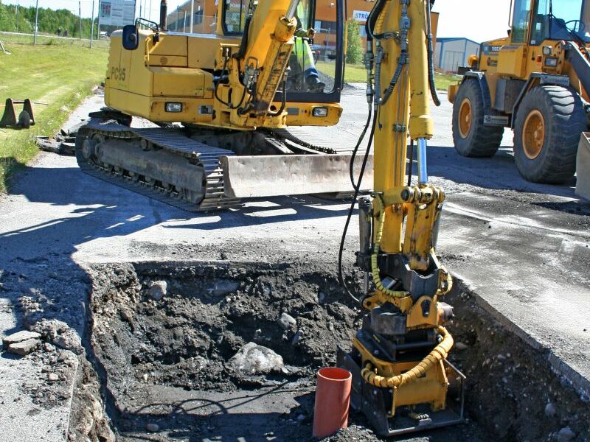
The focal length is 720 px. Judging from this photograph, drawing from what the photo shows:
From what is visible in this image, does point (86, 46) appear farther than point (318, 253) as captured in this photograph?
Yes

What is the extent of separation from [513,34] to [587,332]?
8536mm

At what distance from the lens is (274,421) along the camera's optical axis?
5508 mm

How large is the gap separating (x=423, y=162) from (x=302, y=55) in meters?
4.95

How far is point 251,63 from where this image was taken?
8.83 metres

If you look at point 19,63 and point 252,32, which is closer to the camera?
point 252,32

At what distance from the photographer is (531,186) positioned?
11.4m

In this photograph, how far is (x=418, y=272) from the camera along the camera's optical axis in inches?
194

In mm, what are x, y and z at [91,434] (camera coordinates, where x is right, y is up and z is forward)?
(-1259, -1318, 4461)

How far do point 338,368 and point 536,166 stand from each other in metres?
7.42

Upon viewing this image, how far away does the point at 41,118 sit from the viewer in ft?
50.2

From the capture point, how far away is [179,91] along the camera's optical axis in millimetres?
9273

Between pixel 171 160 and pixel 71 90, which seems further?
pixel 71 90

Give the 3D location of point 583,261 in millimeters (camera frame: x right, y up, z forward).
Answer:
(2968, -421, 7430)

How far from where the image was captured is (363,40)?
52.6m

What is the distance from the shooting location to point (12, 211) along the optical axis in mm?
8281

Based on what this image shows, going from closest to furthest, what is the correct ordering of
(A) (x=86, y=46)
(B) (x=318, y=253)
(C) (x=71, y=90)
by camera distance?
(B) (x=318, y=253), (C) (x=71, y=90), (A) (x=86, y=46)

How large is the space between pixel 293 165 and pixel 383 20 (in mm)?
4134

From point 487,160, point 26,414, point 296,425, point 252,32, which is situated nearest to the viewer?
point 26,414

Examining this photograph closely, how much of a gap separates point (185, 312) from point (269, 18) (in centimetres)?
381

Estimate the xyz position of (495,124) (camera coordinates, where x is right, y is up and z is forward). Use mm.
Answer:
(3712, 1784, 13398)

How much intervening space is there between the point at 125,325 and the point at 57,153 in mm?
6857

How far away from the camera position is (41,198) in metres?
9.00
